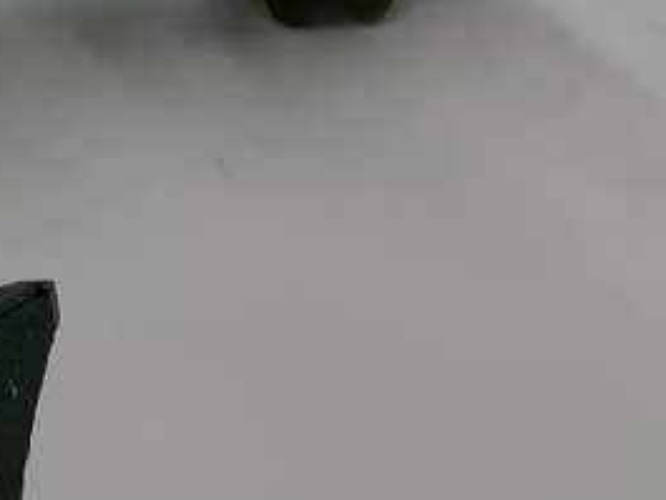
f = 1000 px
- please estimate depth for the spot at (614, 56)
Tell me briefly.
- It's roughly 323 millimeters from the lens.
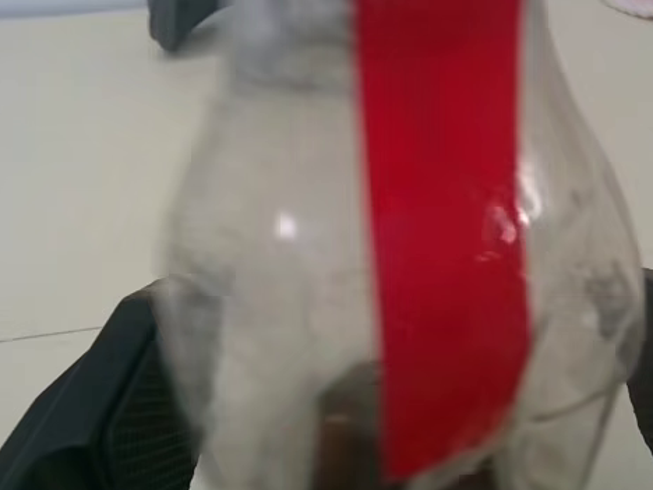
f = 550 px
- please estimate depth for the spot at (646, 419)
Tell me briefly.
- It's roughly 84 millimeters from the lens.
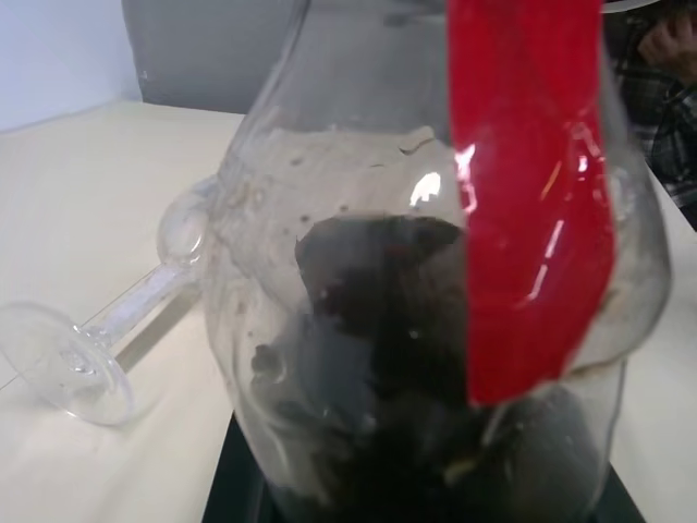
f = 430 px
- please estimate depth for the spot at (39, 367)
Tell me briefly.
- It's roughly 197 millimeters from the lens.
